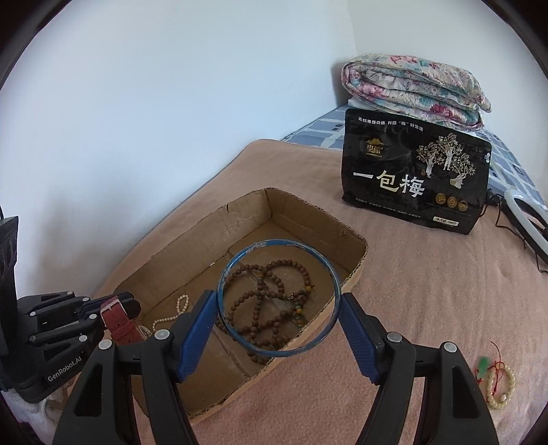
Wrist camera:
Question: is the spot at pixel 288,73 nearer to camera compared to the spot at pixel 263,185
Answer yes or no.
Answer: No.

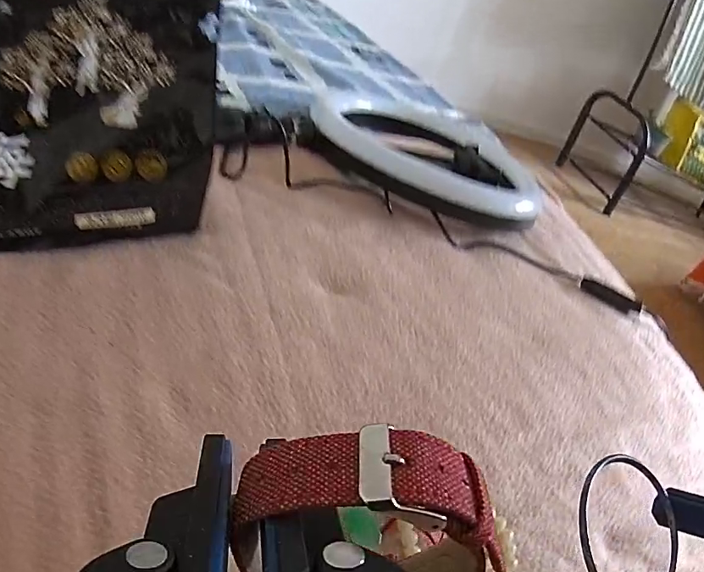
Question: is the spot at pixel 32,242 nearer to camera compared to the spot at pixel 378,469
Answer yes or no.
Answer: No.

